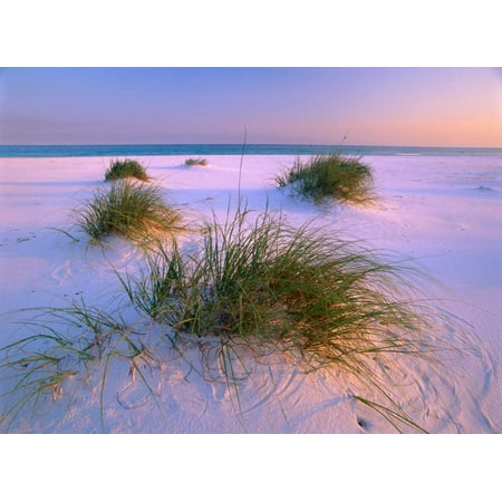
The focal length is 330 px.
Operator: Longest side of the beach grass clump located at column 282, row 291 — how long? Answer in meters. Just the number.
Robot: 1.35
